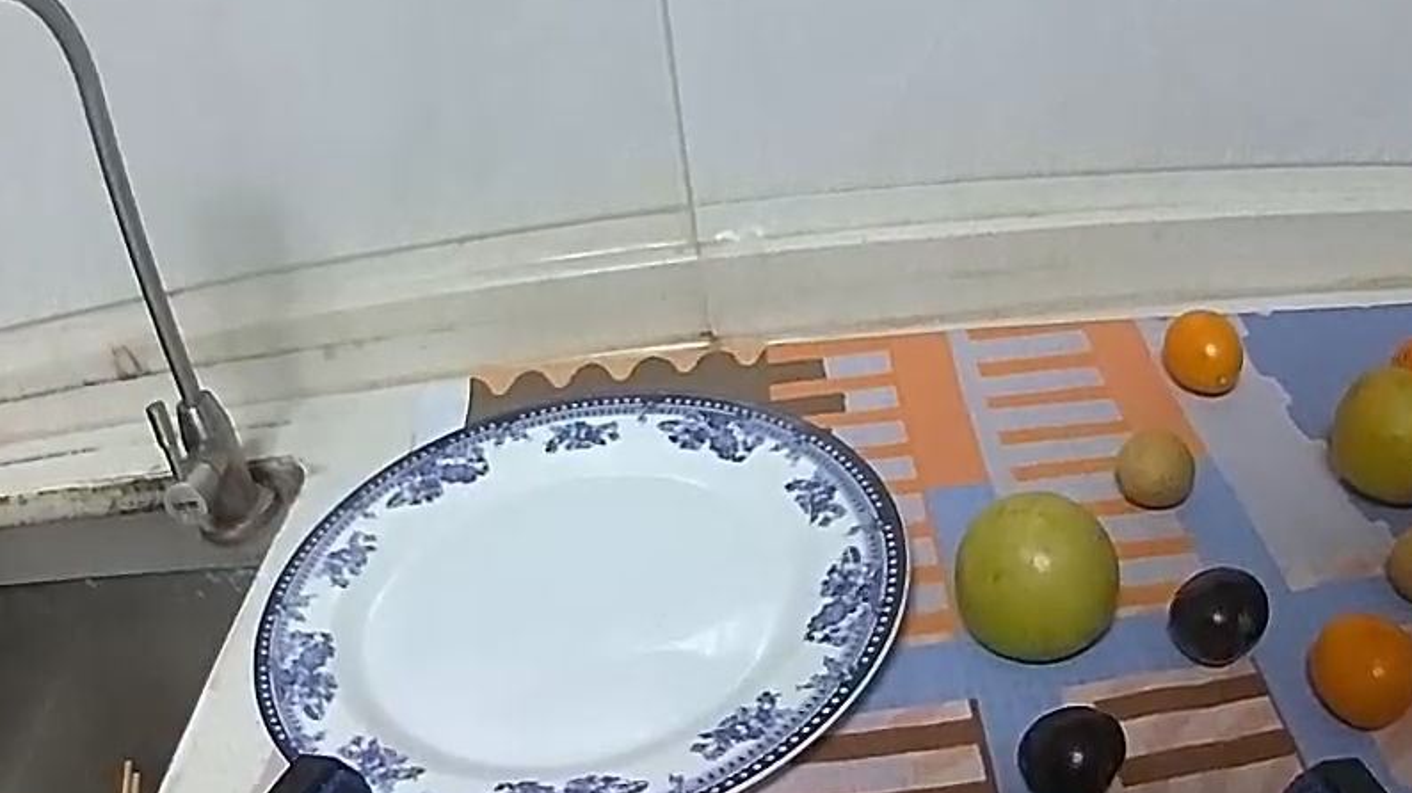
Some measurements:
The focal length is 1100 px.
The big green fruit at x=1037, y=578 is where the orange at x=1366, y=671 has to end up. Which way does it move, left or right? Answer: left
Reply with right or left: which side of the dark plum at x=1073, y=756 is the orange at x=1366, y=671 on in the image? Answer: right
Is the width of the big green fruit at x=1037, y=578 too great for fingers that open to 2 centimetres? (yes/no) Answer: yes
To reach the big green fruit at x=1037, y=578 in this image, which way should the dark plum at x=1073, y=756 go vertically? Answer: up
